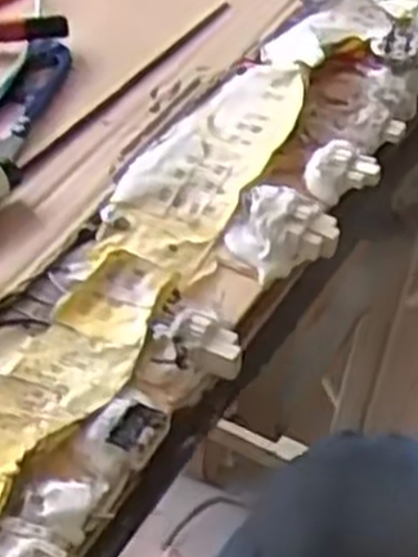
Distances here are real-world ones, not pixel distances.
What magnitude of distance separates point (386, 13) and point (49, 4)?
7.68 inches

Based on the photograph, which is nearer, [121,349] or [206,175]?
[121,349]

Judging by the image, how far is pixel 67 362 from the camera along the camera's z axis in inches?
14.88

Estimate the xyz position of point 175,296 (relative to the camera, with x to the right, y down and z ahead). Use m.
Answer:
(-0.014, 0.008, 0.410)

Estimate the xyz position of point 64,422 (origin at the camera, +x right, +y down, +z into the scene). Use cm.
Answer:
(-5.4, 5.4, 35.6)

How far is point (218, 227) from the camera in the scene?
438 mm

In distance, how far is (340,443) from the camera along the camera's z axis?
0.474 m

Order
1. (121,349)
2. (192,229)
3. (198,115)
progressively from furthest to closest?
(198,115), (192,229), (121,349)

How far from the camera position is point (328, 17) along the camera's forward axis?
576 mm

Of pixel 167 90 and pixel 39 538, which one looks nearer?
pixel 39 538

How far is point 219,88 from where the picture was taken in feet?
1.699

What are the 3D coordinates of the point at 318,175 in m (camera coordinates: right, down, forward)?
(0.053, -0.049, 0.462)

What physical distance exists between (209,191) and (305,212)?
0.051m

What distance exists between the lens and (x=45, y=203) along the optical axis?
0.448 m

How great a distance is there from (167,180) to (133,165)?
0.69 inches

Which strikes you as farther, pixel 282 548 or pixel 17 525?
pixel 282 548

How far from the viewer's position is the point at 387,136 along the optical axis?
49.6 cm

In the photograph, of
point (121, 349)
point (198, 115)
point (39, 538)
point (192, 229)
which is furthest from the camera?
point (198, 115)

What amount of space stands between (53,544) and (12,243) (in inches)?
6.21

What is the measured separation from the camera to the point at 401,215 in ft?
2.477

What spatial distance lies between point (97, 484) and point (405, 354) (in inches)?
51.15

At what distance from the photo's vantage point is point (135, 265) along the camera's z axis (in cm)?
40.9

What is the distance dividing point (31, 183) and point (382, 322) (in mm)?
385
